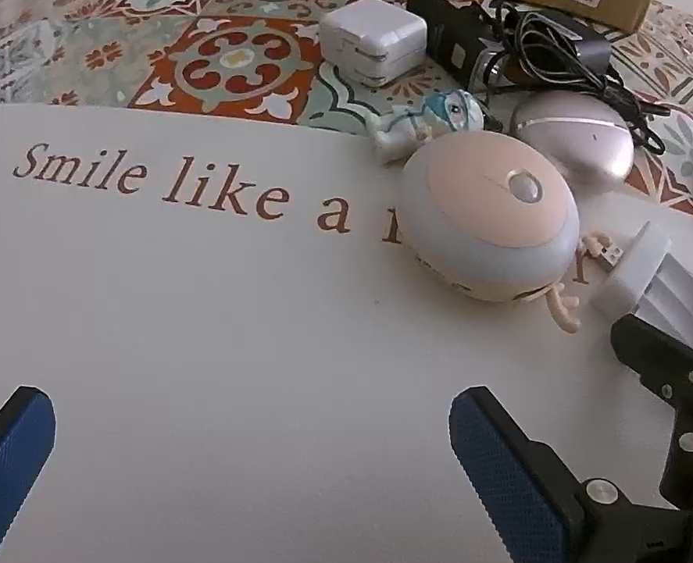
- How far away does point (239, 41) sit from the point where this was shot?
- 25.3 cm
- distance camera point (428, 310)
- 17.0 cm
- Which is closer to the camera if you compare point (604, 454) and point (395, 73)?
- point (604, 454)
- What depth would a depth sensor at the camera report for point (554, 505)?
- 7.1 cm
